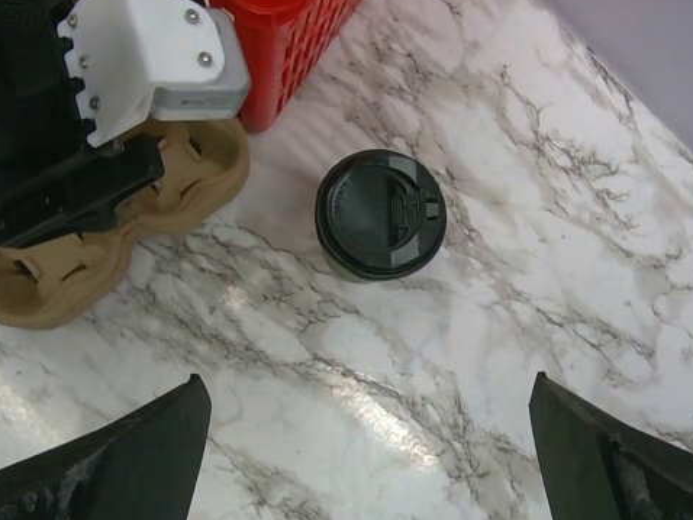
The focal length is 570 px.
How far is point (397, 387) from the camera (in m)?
0.484
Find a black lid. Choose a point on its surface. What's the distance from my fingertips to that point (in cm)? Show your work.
Where the fingertips would meet: at (367, 394), depth ≈ 14.9 cm
Black lid: at (382, 220), depth ≈ 37.6 cm
Forward = object depth − fingertip depth = 37.6 − 14.9 = 22.7 cm
Right of the fingertips ≈ 0.0 cm
Down from the fingertips ≈ -8.4 cm
Straight-line distance = √(forward² + right² + down²) = √(22.7² + 0.0² + (-8.4)²) = 24.2 cm
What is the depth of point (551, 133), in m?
0.539
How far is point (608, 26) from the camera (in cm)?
53.2
